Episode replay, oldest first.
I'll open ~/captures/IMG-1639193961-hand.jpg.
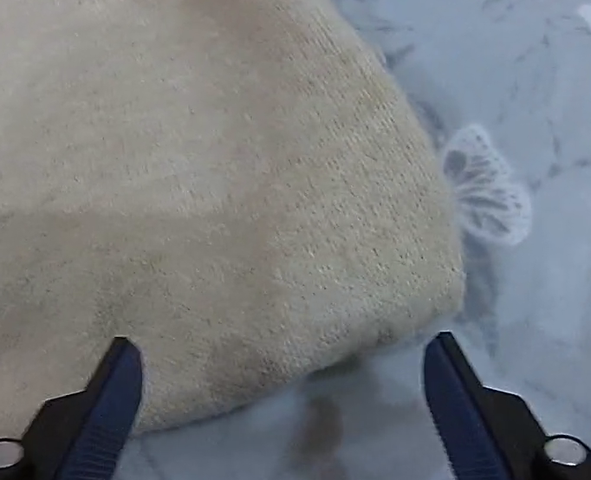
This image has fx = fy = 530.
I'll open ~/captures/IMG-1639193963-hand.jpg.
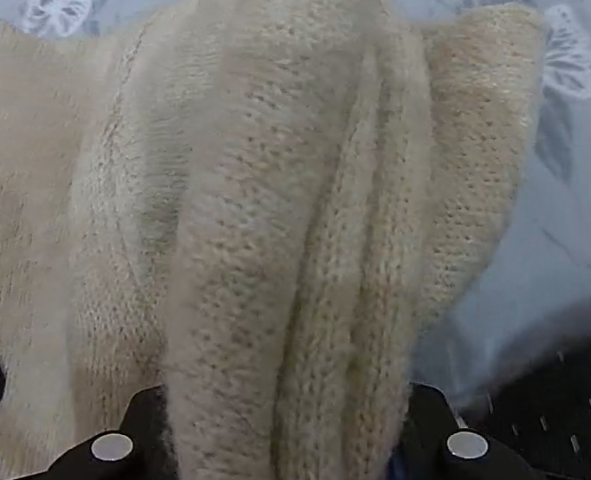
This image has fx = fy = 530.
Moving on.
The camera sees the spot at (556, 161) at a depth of 207 millimetres.
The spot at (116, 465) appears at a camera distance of 78 millimetres.
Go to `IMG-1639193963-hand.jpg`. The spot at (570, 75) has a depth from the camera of 210 millimetres.
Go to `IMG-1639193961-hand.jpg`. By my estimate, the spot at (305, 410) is 167 millimetres from the camera.
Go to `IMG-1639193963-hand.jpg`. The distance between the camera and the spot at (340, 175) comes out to 92 millimetres.
